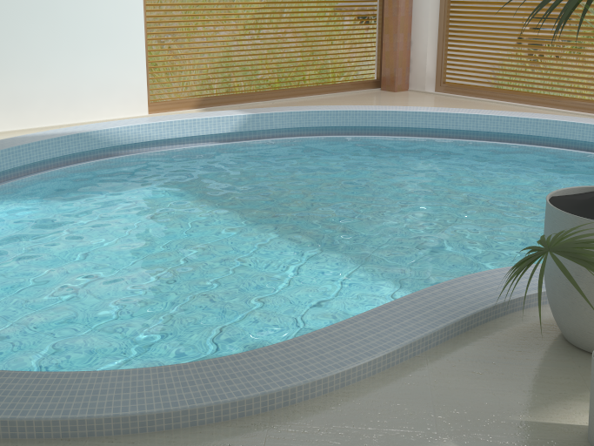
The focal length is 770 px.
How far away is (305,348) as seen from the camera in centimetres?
330

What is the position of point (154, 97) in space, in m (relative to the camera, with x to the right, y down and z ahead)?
(-3.15, -2.75, 16.90)

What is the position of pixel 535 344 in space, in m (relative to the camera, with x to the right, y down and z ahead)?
(1.08, 0.55, 3.53)

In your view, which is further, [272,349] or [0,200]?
[0,200]

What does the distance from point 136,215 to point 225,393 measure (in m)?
3.58

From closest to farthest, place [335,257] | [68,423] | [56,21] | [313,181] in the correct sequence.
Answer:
1. [68,423]
2. [335,257]
3. [313,181]
4. [56,21]

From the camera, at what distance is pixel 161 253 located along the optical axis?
17.7ft

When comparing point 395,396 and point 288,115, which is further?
point 288,115

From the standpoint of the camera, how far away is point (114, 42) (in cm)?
882

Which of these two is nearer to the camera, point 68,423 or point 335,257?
point 68,423

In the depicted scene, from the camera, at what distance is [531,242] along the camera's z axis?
18.7ft

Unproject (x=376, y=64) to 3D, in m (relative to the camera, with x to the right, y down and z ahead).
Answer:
(1.25, -2.50, 12.15)

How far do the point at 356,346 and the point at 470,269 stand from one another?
6.78ft

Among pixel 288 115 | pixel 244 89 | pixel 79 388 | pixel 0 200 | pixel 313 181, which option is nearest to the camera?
pixel 79 388

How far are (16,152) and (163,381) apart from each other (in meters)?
4.96

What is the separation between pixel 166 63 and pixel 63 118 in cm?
833

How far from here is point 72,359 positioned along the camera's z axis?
3898 millimetres

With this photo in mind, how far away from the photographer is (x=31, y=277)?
16.3 feet

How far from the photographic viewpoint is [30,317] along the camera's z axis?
172 inches

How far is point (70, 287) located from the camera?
4808 mm

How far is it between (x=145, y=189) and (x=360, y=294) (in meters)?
3.03

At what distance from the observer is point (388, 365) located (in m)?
3.29

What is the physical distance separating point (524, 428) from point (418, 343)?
0.65 meters
